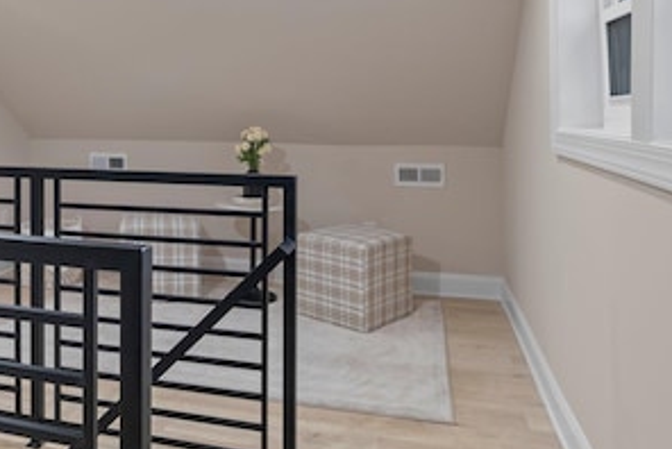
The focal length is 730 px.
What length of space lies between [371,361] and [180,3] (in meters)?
2.00

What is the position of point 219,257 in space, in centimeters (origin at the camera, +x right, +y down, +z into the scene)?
(-76, 20, 470)

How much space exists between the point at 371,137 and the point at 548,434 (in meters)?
2.18

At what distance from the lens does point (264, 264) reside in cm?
219

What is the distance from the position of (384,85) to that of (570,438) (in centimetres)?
212

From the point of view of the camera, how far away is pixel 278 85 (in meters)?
4.17

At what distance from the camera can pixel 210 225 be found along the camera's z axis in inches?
189

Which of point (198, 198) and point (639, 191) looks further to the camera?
point (198, 198)

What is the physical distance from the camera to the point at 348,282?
3.89 meters

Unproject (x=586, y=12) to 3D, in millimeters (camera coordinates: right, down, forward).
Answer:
(878, -768, 2735)

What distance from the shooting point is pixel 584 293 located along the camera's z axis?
2.45 metres

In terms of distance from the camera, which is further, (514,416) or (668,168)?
(514,416)

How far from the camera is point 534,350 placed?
3420 millimetres

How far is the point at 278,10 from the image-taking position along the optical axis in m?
3.65

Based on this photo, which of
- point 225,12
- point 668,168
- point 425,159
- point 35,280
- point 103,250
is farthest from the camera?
point 425,159

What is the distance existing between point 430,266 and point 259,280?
8.38 feet

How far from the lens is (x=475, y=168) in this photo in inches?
180

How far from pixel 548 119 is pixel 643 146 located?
136cm

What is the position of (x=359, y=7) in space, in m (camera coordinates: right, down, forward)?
(0.12, -1.08, 3.62)

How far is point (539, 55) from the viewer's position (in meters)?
3.21

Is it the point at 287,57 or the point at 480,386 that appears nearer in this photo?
the point at 480,386

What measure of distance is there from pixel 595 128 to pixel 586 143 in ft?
1.60

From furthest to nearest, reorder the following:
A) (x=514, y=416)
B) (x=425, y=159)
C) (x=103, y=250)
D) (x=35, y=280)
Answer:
1. (x=425, y=159)
2. (x=514, y=416)
3. (x=35, y=280)
4. (x=103, y=250)
